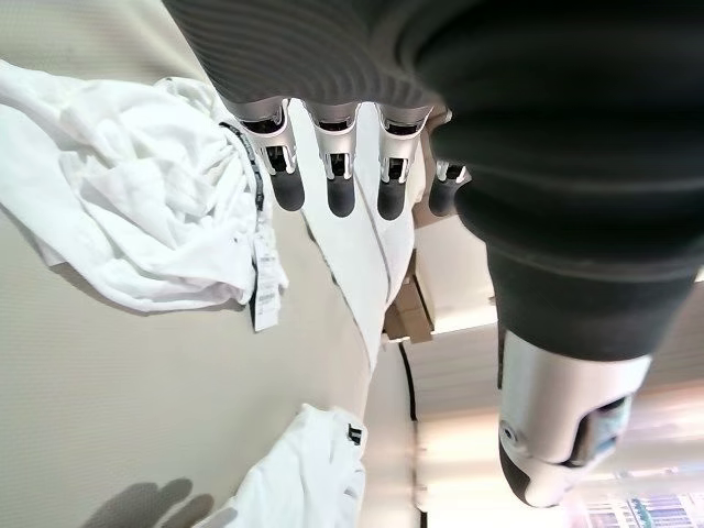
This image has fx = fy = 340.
Find the distance between the point at (296, 183) and the camera.
151 mm
Need depth of the point at (51, 95) from the camera.
213 mm
From where this photo was taken, how far away is the point at (571, 304)?
54 mm
